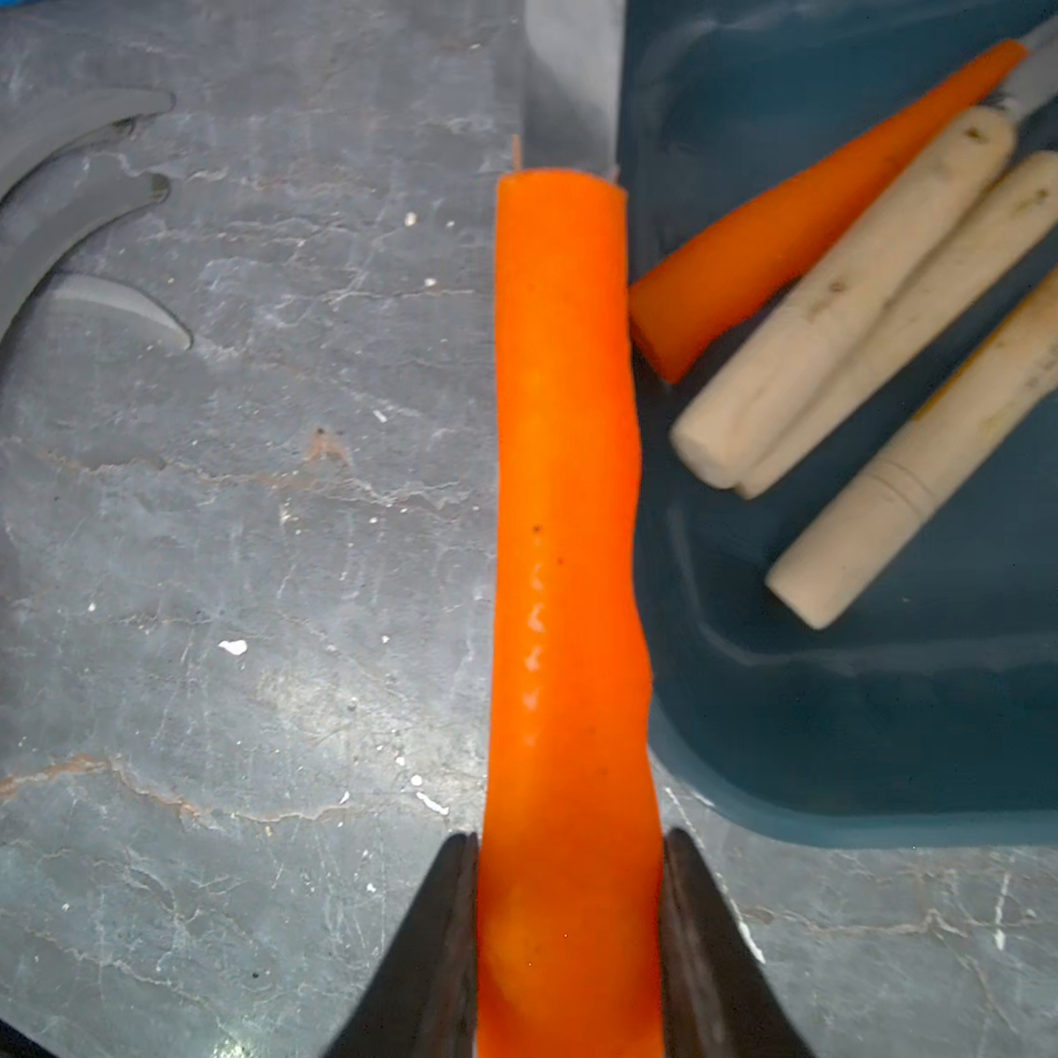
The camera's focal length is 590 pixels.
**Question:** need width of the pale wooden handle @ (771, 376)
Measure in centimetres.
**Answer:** 2.1

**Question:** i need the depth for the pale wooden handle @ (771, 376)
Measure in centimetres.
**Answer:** 15.6

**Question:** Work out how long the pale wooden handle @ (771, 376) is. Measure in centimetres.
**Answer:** 13.0

